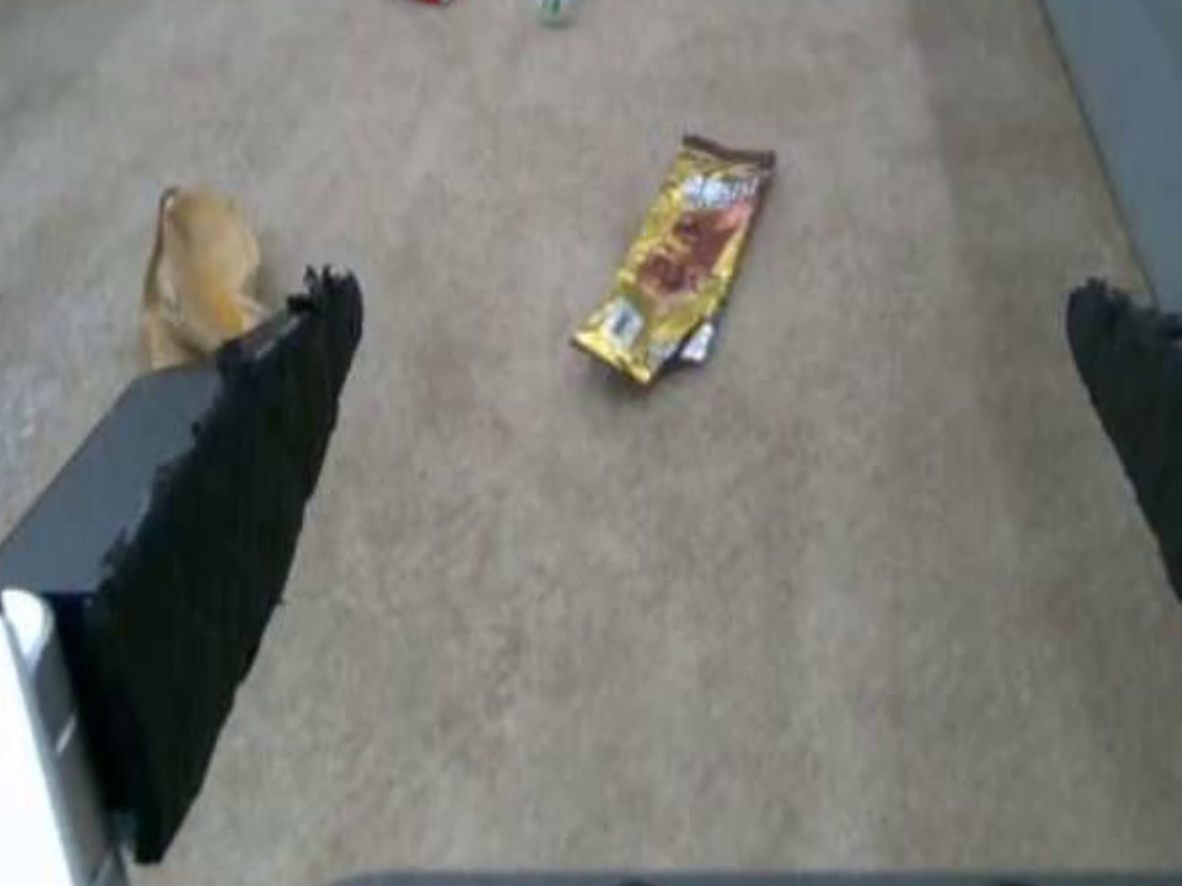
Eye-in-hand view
Width of the snack packet at (677, 256) please. Give it in mm. No need to be exact. Tell me briefly. Answer: Best guess: 74 mm.
How far from the camera would you say the snack packet at (677, 256) is? Give it in mm. No need to be exact. Tell me briefly. Answer: 604 mm from the camera.
I'd like the distance from the camera to the wad at (199, 267). Give it in mm. No need to be exact. Answer in a sentence. Answer: I'd estimate 574 mm.
